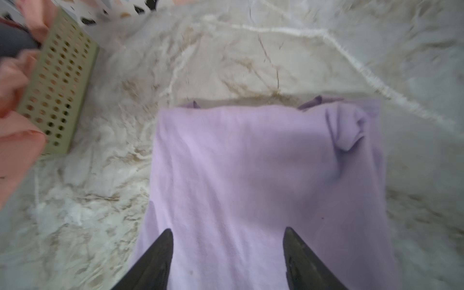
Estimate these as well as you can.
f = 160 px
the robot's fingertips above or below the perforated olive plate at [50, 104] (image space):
below
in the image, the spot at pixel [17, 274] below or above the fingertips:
below
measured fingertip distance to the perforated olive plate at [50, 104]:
40 centimetres
